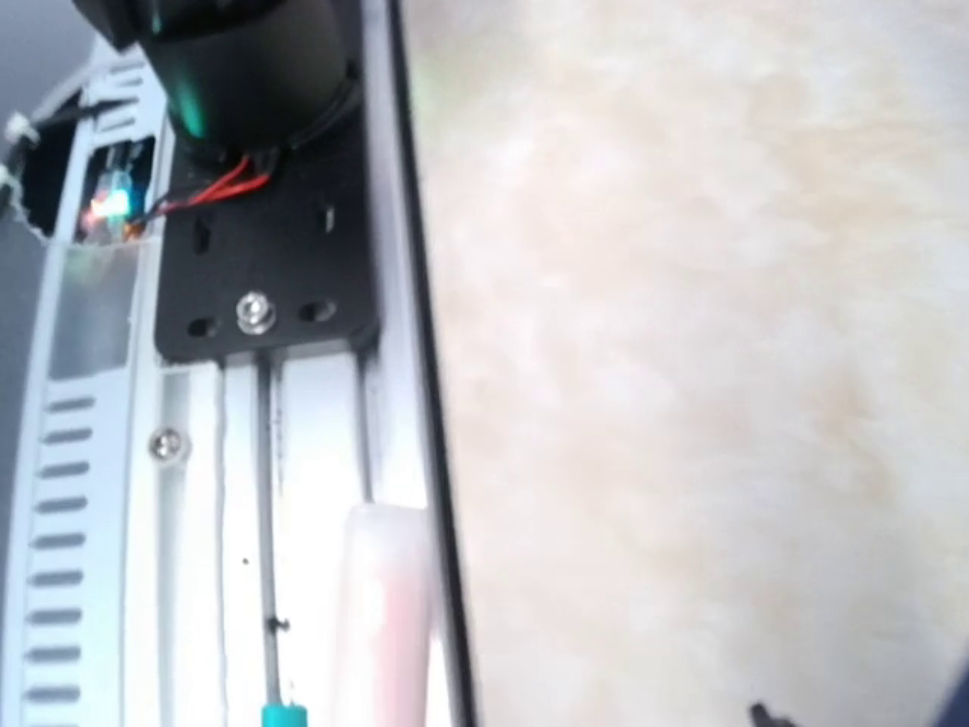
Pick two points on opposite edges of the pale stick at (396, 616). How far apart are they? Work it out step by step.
Actual size ≈ 2.5 cm
Opposite edges: (337, 613), (432, 619)
Apparent size = √((432 − 337)² + (619 − 613)²) = 95 px
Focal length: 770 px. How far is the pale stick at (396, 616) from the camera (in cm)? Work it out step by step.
Distance from the camera = focal length × actual size ÷ apparent size = 770 × 2.5 ÷ 95 = 20.3 cm
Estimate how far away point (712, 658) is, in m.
0.183
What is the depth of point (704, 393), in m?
0.215
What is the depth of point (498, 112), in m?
0.266
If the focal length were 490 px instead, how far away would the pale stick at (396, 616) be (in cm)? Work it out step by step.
Distance from the camera = focal length × actual size ÷ apparent size = 490 × 2.5 ÷ 95 = 12.9 cm
